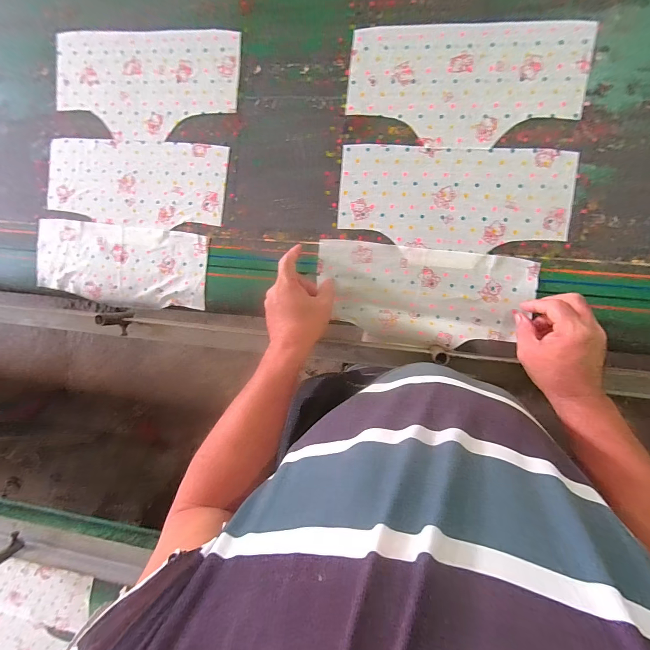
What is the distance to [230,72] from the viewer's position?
0.50m

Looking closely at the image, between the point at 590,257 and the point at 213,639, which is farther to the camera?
the point at 590,257

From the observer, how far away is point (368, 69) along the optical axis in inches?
18.37

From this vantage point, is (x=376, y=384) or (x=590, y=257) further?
(x=590, y=257)

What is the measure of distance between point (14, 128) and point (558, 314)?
3.027 feet

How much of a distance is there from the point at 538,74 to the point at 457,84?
107mm

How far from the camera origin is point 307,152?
48.9 cm

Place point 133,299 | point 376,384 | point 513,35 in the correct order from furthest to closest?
point 133,299 > point 513,35 > point 376,384

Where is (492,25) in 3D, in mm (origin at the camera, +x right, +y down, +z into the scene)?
(235, -420, 439)

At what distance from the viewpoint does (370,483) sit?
0.24 meters

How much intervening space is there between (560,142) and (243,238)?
1.578 feet

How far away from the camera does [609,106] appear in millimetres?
426

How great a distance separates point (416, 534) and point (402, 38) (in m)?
0.61

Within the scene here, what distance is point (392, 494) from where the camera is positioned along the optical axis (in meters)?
0.22

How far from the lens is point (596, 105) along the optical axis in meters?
0.43

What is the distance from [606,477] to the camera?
341 millimetres

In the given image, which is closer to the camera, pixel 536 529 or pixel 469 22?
pixel 536 529

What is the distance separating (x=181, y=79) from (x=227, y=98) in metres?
0.09

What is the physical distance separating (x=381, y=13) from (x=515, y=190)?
1.076 ft

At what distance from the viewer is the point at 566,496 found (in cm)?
24.1

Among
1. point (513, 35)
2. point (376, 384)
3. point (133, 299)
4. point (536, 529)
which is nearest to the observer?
point (536, 529)

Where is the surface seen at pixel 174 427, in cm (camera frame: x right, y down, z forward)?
(-75.6, 51.7, 157.4)

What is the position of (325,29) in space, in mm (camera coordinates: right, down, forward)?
(1, -450, 476)
